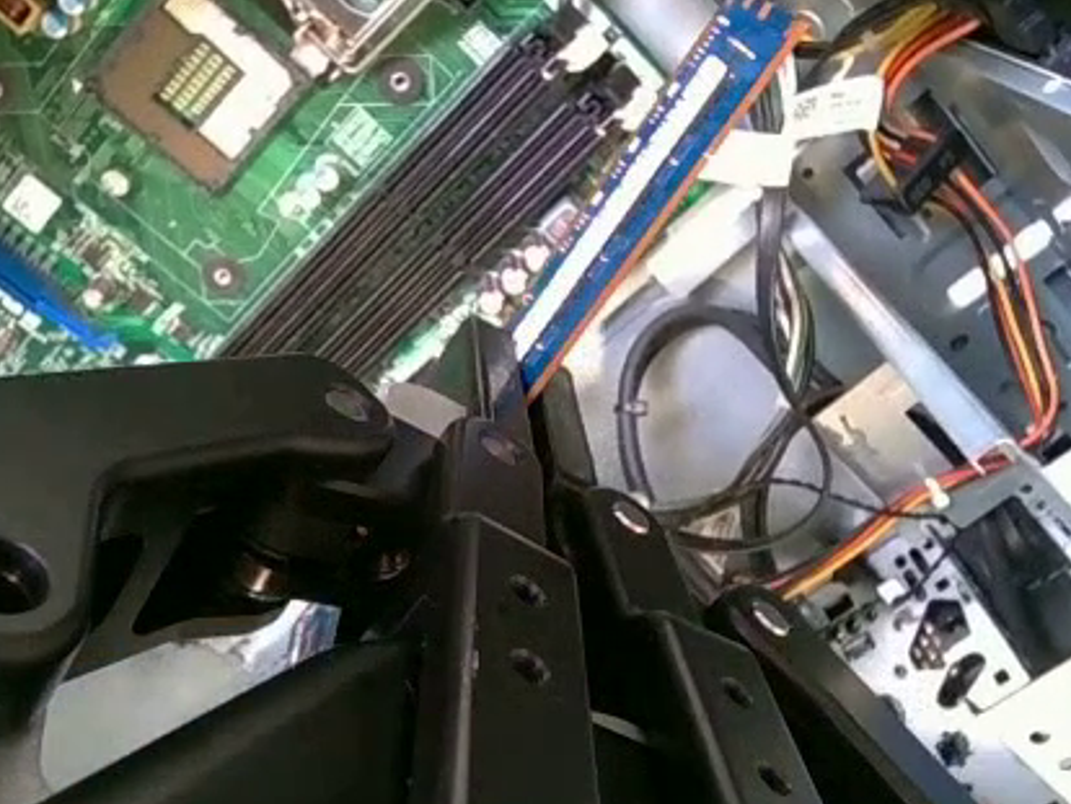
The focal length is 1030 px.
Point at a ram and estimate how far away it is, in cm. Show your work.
Position in the image: (648, 192)
Edges: (523, 358), (773, 6)
Apparent span = √((773 − 523)² + (358 − 6)²) = 432 px
True span ≈ 5.9 cm
Depth = focal length × true span ÷ apparent span = 1030 × 5.9 ÷ 432 = 14.1 cm
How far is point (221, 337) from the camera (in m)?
0.303
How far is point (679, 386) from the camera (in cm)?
32.8
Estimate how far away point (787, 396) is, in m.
0.253
